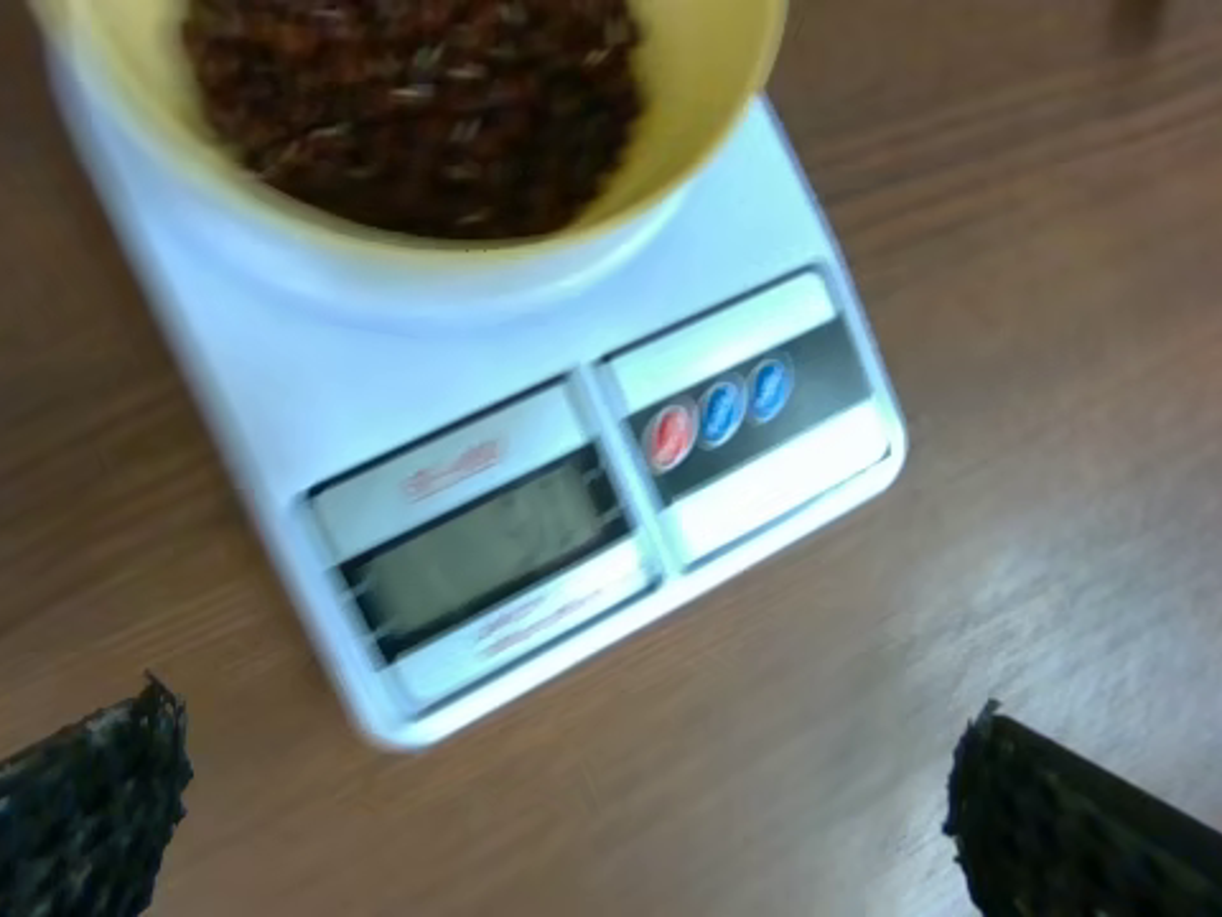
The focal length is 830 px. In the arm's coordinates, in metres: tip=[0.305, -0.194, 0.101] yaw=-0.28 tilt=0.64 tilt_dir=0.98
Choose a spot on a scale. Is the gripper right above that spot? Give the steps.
Scale: at (505, 548)
Going straight down, the gripper lands at: (482, 672)
Gap right in the picture: about 0.004 m
Gap up in the picture: about 0.028 m
Picture right, in the arm's axes = (cos(yaw), sin(yaw)) = (cos(-0.28), sin(-0.28)) = (0.961, -0.276)
Picture up, in the arm's axes = (-sin(yaw), cos(yaw)) = (0.276, 0.961)
Move = gap right * picture right + gap up * picture up = 0.004 * (0.961, -0.276) + 0.028 * (0.276, 0.961) = (0.012, 0.026) m
Goal = tip + move = (0.305, -0.194) + (0.012, 0.026) = (0.317, -0.168) m
Length of the move = sqrt(0.012^2 + 0.026^2) = 0.029 m
Lined up (within 0.02 m)? 0.029 >= 0.02, so no
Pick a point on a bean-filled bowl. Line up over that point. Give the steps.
Bean-filled bowl: at (714, 115)
Going straight down, the gripper lands at: (482, 672)
Gap right in the picture: about 0.030 m
Gap up in the picture: about 0.100 m
Picture right, in the arm's axes = (cos(yaw), sin(yaw)) = (cos(-0.28), sin(-0.28)) = (0.961, -0.276)
Picture up, in the arm's axes = (-sin(yaw), cos(yaw)) = (0.276, 0.961)
Move = gap right * picture right + gap up * picture up = 0.030 * (0.961, -0.276) + 0.100 * (0.276, 0.961) = (0.056, 0.088) m
Goal = tip + move = (0.305, -0.194) + (0.056, 0.088) = (0.361, -0.106) m
Length of the move = sqrt(0.056^2 + 0.088^2) = 0.104 m
Lined up to begin with (within 0.02 m)? 0.104 >= 0.02, so no
